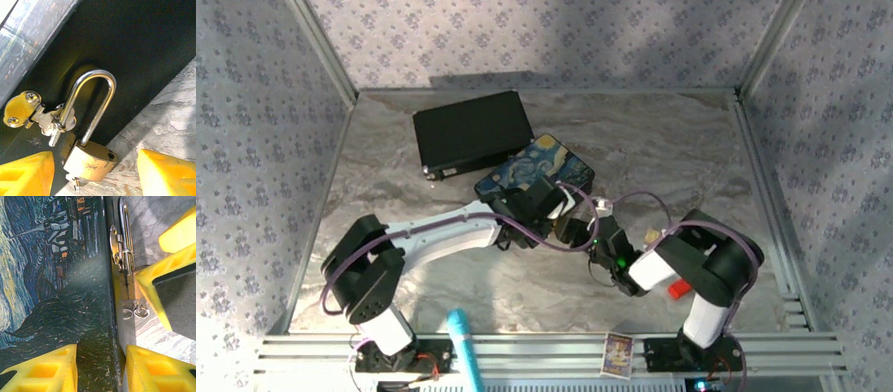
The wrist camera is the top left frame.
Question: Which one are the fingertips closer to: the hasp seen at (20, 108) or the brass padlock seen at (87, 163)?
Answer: The brass padlock.

